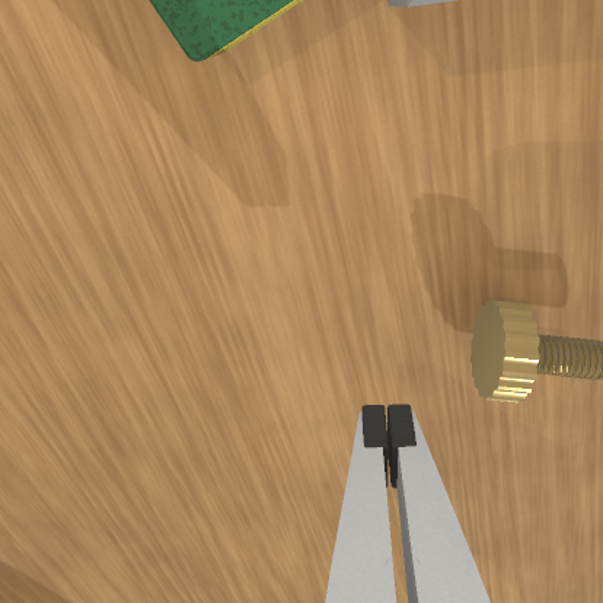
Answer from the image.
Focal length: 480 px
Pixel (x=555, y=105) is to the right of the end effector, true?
Yes.
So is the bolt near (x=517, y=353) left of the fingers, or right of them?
Right.
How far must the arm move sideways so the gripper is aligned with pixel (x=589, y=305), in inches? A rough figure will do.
3 inches right.
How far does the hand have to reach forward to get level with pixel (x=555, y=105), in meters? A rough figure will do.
0.05 meters.
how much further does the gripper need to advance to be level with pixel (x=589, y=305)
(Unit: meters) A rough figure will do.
0.05 meters.
